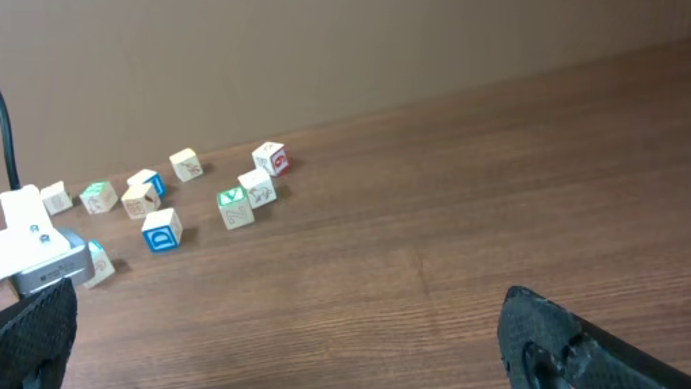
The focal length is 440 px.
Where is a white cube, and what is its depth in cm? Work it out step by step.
Position in the image: (255, 180)
Edges: (251, 171), (266, 202)
Span in pixels = √((266 − 251)² + (202 − 171)²) = 34 px
True span ≈ 3.9 cm
Distance = focal length × true span / span in pixels = 440 × 3.9 / 34 = 50.5 cm
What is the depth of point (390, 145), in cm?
52.6
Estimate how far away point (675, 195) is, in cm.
34.1
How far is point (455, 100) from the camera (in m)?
0.592
